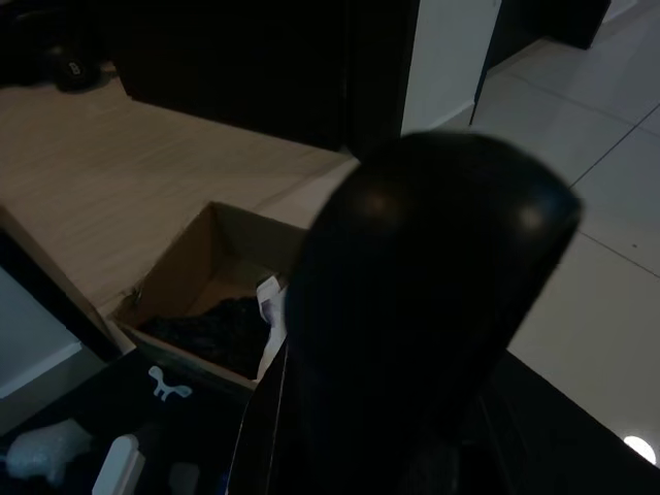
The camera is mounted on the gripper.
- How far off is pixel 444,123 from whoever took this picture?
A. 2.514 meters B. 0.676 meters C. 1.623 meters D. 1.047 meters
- D
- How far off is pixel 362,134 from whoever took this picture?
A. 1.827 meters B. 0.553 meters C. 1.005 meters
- C
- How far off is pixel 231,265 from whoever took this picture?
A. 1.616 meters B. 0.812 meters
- B
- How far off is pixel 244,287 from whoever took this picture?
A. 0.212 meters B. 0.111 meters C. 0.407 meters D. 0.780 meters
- D
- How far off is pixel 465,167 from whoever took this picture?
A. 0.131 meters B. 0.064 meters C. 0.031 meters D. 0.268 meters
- B
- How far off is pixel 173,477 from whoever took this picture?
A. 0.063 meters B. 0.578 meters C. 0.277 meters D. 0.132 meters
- B
